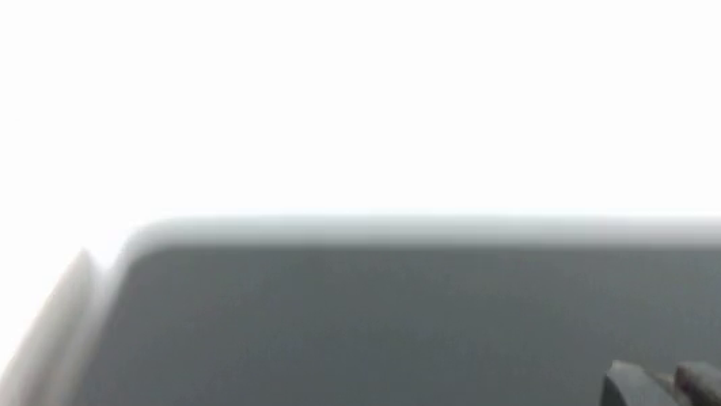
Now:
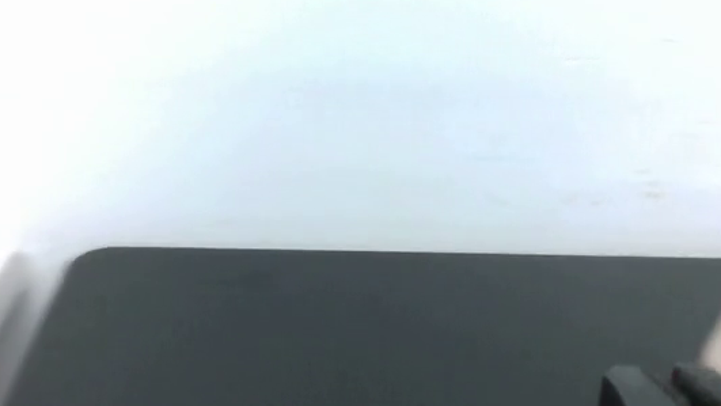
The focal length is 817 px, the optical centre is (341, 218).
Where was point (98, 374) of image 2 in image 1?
[164, 359]
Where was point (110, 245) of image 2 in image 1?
[168, 242]
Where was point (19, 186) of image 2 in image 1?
[83, 185]
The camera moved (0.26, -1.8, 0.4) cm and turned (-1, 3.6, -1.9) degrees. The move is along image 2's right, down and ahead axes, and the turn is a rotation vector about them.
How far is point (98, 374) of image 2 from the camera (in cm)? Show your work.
Same point in image 1: (164, 359)
Lens distortion: small
Corrected for the turn = (164, 359) rotated by (1, -3.6, 1.9) degrees = (106, 340)
Disparity in y = 340 − 374 = -34 px
Pixels from centre = 340 − 218 = 122 px
Depth = (focal length × move down − pixels from centre × move ahead) / disparity = (817 × (-1.8) − 122 × 0.4) / (-34) = (-1470.6 − 48.8) / (-34) = -1519.4 / (-34) = 44.7 cm
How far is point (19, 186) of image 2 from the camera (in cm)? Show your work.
Same point in image 1: (83, 185)
Lens distortion: small
Corrected for the turn = (83, 185) rotated by (1, -3.6, 1.9) degrees = (27, 160)
Disparity in y = 160 − 186 = -26 px
Pixels from centre = 160 − 218 = -58 px
Depth = (focal length × move down − pixels from centre × move ahead) / disparity = (817 × (-1.8) − (-58) × 0.4) / (-26) = (-1470.6 − (-23.2)) / (-26) = -1447.4 / (-26) = 55.7 cm
